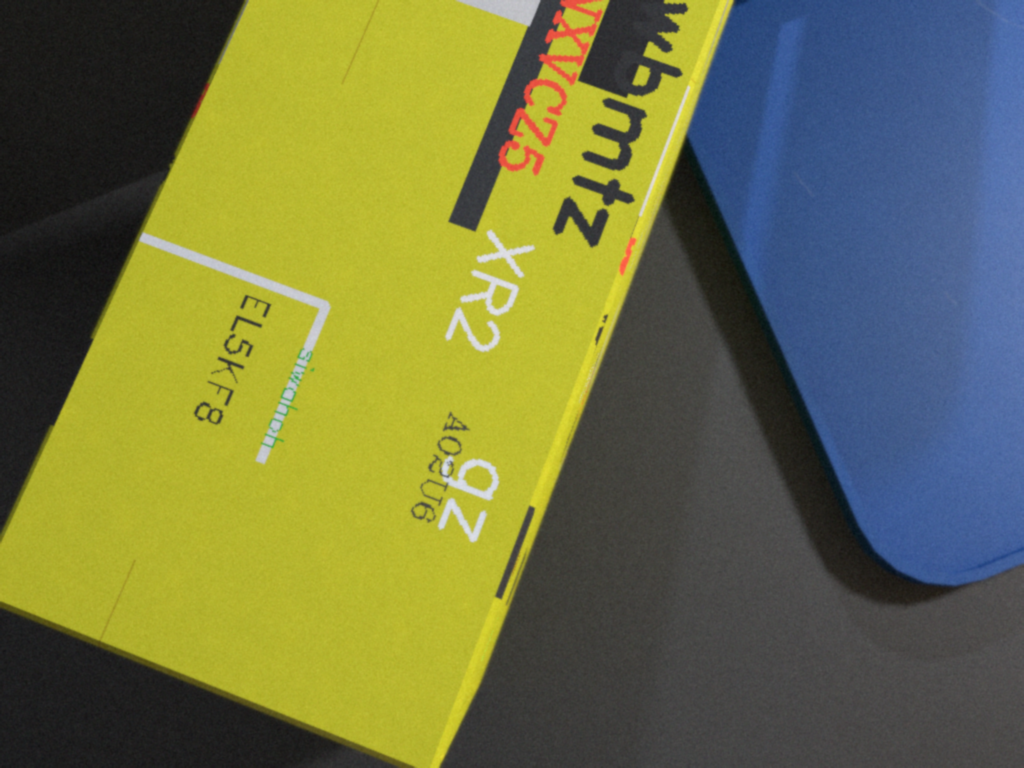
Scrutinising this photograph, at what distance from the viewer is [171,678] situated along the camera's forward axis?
353 millimetres

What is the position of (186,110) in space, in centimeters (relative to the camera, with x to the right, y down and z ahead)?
(-9.5, -8.0, 35.3)

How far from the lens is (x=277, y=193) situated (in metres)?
0.157

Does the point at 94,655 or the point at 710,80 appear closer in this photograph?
the point at 94,655

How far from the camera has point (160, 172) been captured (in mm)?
382

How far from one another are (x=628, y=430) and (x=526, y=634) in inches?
2.68

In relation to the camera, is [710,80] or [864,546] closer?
[864,546]

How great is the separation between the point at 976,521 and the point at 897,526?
0.024 m

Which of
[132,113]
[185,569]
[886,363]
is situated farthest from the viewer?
[886,363]

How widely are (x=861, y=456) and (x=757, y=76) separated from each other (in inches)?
4.90

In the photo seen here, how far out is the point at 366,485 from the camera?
150 mm

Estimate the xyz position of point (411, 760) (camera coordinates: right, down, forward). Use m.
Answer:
(-0.012, 0.045, 0.144)

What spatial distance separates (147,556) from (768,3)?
30.8 cm

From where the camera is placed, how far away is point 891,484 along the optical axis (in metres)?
0.360

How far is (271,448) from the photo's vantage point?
151mm

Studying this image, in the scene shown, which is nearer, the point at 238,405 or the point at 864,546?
the point at 238,405

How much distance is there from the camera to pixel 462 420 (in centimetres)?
15.1

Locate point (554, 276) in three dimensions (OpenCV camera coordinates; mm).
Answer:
(5, -14, 155)

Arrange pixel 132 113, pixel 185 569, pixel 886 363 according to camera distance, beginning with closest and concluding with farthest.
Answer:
pixel 185 569
pixel 132 113
pixel 886 363

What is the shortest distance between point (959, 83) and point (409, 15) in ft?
0.904

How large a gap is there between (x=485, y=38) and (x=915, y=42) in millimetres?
269

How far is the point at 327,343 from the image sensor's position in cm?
15.3

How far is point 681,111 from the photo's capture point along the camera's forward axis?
0.523 ft
